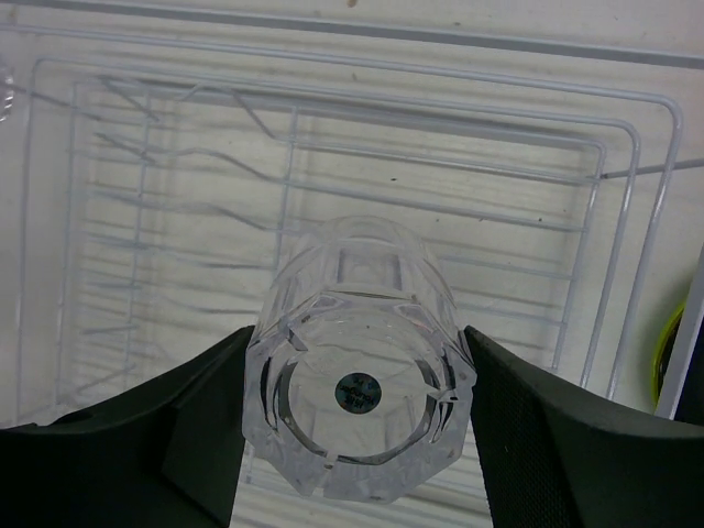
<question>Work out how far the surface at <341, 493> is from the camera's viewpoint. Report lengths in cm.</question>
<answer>11.5 cm.</answer>
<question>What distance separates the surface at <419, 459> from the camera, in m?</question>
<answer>0.112 m.</answer>
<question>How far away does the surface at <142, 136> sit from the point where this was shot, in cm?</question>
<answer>32.2 cm.</answer>
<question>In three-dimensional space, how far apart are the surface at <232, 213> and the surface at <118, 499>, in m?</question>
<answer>0.268 m.</answer>
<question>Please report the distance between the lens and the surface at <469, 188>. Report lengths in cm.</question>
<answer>28.3 cm.</answer>
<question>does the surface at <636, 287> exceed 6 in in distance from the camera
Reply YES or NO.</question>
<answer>YES.</answer>
